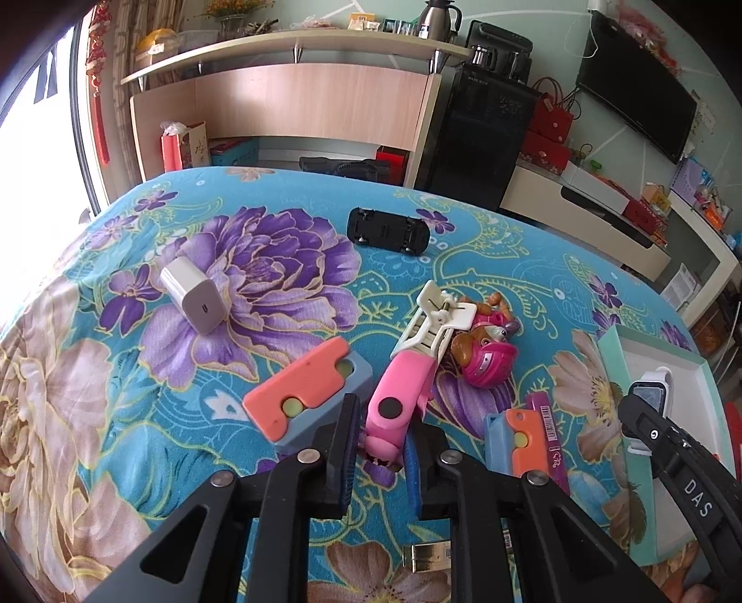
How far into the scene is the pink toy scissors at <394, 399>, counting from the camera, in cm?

I'd say 10.1 centimetres.

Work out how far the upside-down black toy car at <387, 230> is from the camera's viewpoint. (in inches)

I'd estimate 9.6 inches.

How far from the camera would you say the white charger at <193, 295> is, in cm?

The white charger at <193, 295> sits about 15.0 centimetres away.

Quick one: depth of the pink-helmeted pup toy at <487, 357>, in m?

Estimated at 0.161 metres.

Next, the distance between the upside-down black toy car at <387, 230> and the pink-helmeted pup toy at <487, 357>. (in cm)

roughly 14.5 centimetres

